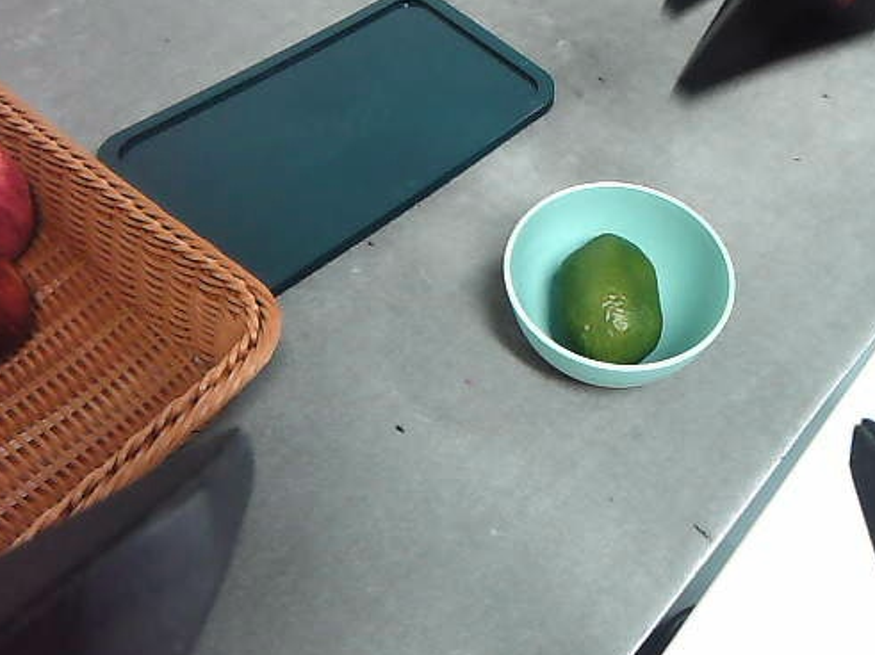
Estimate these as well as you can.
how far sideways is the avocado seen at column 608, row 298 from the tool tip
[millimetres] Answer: Approximately 27 mm right.
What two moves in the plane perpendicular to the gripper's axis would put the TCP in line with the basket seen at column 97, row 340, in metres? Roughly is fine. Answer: Shift 0.24 m left and 0.12 m down.
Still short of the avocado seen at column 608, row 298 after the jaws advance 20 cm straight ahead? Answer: Yes.
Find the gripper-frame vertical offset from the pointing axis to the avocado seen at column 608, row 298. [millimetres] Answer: Move 99 mm down.
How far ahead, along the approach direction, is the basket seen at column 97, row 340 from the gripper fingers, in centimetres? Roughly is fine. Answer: About 27 cm along the axis.
